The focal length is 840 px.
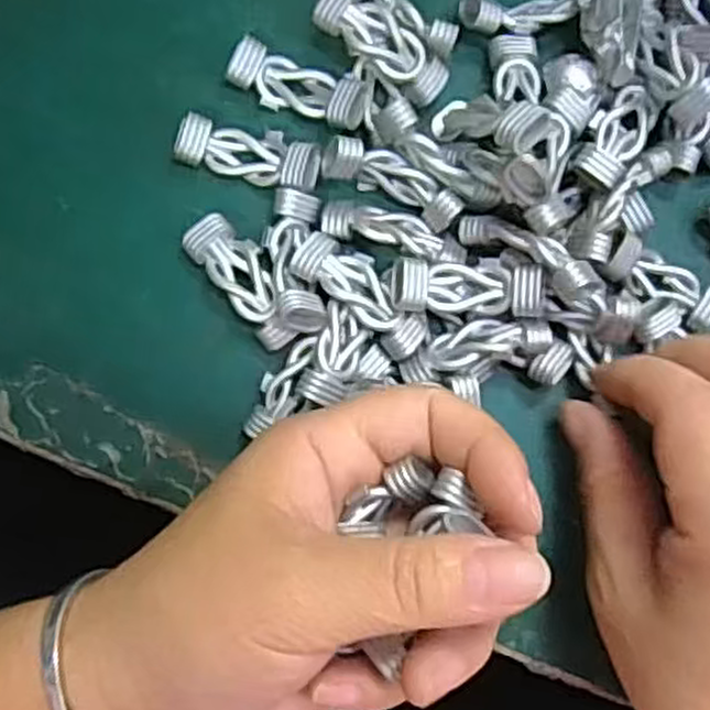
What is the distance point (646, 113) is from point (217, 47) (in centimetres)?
13.8

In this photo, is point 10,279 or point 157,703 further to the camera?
point 10,279

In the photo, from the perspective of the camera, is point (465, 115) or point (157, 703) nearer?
point (157, 703)

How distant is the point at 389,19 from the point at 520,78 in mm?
45

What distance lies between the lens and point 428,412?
0.21 meters

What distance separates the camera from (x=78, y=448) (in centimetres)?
25.9

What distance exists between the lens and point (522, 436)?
0.888 ft

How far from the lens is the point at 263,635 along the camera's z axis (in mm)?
180

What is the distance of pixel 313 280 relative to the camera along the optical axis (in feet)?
0.83

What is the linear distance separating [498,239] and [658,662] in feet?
0.41

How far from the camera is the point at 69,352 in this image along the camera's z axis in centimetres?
26.2

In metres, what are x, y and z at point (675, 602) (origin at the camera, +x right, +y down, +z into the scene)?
(0.078, 0.061, 0.207)

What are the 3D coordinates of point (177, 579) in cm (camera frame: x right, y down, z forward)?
(-4.1, 5.2, 19.1)

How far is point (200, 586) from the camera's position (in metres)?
0.19

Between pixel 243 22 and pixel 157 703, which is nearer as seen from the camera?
pixel 157 703

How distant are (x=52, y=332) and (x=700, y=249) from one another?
21.0 centimetres

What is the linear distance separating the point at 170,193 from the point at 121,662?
0.14 m

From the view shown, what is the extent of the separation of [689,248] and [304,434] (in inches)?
5.93

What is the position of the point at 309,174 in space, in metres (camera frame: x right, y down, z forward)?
(-0.014, -0.055, 0.264)

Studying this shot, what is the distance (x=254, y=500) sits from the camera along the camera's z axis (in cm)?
19.9

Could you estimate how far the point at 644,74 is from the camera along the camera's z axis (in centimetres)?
26.9
